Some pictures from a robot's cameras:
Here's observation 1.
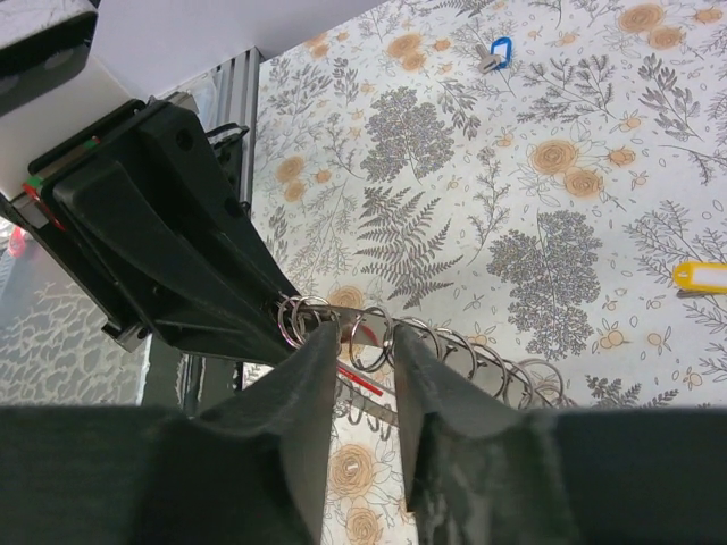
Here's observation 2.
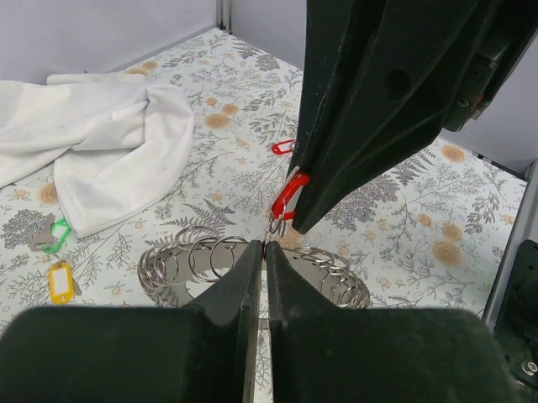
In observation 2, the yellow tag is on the left.
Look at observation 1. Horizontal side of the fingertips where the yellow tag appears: right
